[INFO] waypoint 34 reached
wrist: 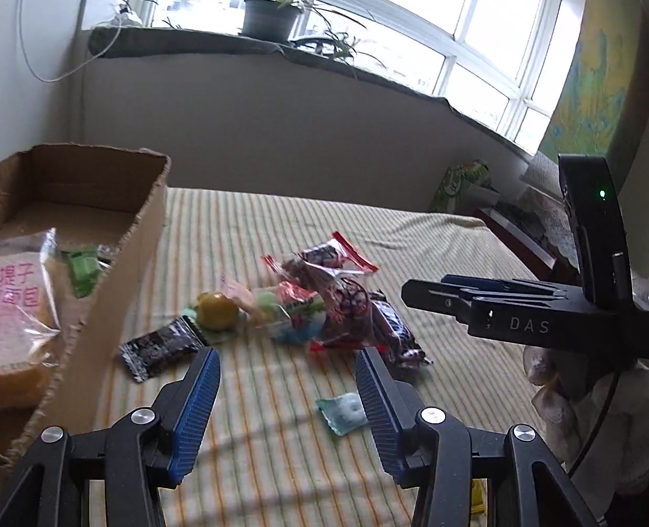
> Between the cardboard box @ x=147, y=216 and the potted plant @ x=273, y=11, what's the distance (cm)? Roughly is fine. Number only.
72
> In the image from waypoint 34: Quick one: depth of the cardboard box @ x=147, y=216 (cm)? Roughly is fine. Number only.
18
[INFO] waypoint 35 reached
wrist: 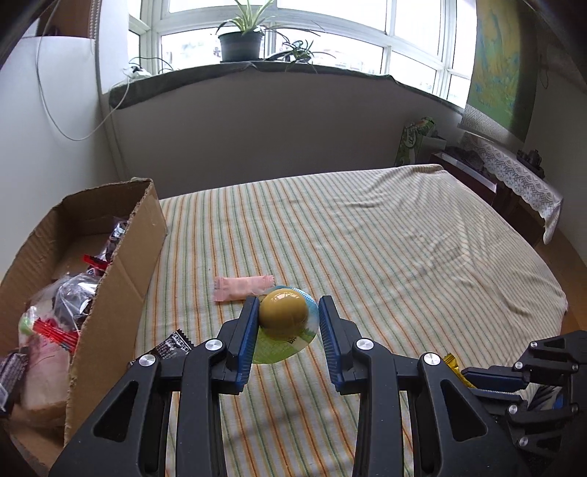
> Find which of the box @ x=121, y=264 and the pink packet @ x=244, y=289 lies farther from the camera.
pink packet
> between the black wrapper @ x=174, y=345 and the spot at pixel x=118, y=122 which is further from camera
spot at pixel x=118, y=122
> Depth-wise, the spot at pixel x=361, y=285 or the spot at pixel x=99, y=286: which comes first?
spot at pixel x=99, y=286
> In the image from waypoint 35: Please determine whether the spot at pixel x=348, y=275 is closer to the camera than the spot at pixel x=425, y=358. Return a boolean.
False
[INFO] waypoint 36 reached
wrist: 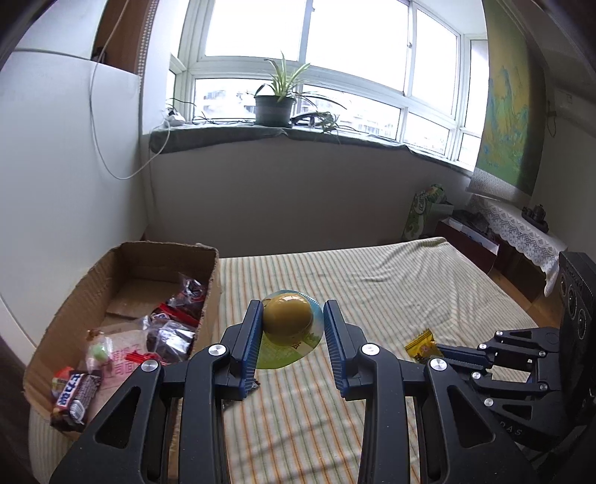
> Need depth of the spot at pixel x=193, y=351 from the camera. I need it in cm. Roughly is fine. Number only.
15
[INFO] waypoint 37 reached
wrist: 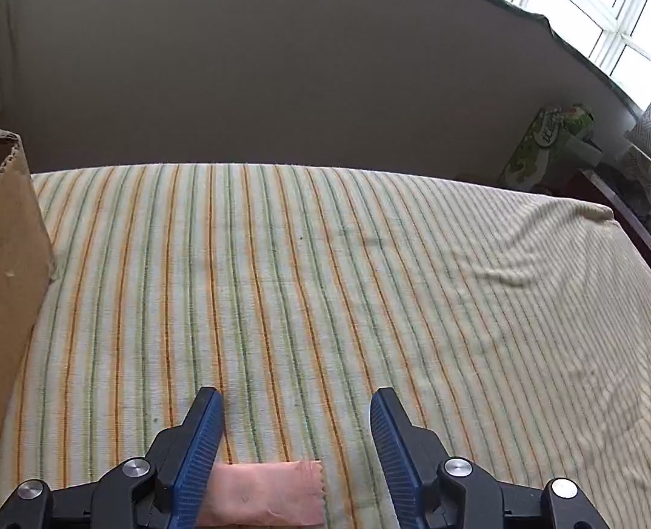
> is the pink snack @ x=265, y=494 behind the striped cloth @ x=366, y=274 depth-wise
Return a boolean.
False
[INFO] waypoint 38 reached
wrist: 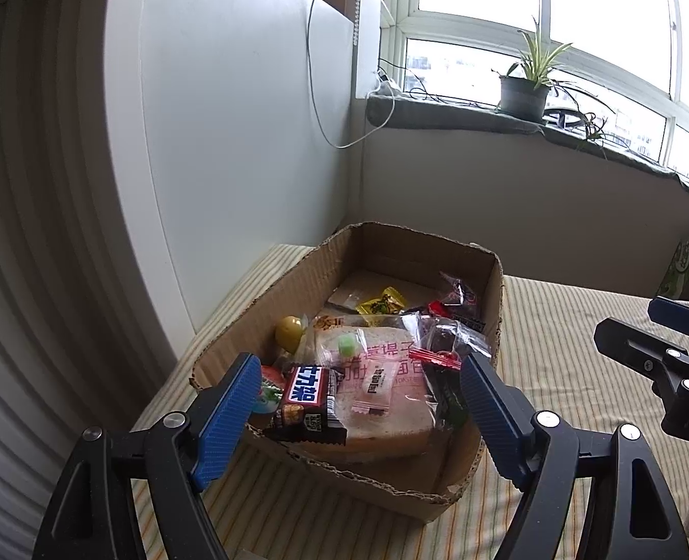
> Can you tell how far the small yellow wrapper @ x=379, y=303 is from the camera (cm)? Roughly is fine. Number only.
30
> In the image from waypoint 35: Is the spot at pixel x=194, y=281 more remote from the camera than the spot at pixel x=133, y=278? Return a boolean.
True
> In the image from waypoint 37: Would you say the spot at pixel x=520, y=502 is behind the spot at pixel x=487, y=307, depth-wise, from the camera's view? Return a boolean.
False
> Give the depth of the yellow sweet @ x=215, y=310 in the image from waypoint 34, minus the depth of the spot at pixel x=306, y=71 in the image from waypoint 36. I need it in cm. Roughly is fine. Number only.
-96
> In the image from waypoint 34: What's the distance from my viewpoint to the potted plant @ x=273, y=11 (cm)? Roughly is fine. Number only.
60
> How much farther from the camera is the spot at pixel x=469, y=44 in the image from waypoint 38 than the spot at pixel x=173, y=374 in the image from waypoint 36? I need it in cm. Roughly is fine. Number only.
99
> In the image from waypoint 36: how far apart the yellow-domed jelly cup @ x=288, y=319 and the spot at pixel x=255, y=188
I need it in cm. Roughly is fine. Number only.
68
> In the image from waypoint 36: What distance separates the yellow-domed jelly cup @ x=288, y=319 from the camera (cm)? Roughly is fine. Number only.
11
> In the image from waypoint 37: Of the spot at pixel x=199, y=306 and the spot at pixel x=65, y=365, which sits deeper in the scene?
spot at pixel x=199, y=306
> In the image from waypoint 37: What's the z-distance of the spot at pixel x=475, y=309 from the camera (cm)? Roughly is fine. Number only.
19
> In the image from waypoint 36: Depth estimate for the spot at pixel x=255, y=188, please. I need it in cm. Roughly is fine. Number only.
74
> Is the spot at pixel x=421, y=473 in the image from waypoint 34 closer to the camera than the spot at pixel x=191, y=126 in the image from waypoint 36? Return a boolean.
True
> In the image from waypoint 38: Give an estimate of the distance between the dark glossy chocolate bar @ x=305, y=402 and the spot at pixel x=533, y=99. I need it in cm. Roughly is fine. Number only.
86
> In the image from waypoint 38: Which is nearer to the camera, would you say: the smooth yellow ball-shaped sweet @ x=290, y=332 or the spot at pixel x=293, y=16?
smooth yellow ball-shaped sweet @ x=290, y=332
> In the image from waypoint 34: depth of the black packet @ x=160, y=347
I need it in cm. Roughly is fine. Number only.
17
